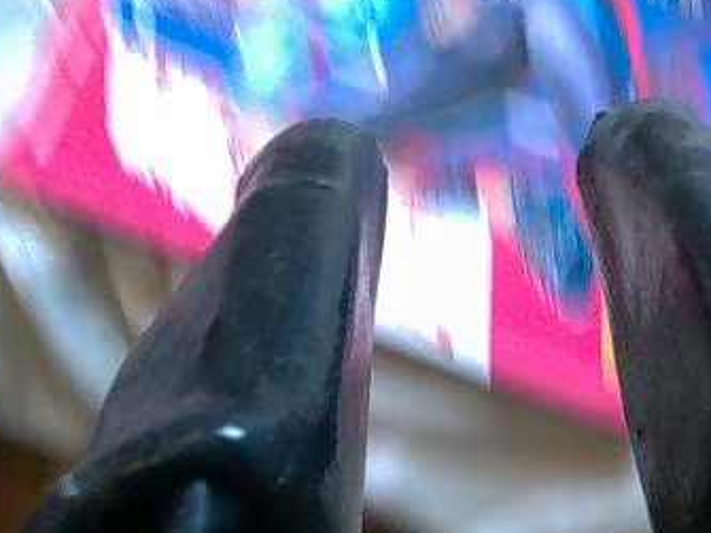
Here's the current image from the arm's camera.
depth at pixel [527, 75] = 243 millimetres
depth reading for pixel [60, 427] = 330 millimetres
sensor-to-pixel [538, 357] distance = 242 millimetres
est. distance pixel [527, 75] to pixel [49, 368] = 192 millimetres
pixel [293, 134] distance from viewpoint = 87 millimetres
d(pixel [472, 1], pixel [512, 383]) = 114 millimetres
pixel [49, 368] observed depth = 314 millimetres
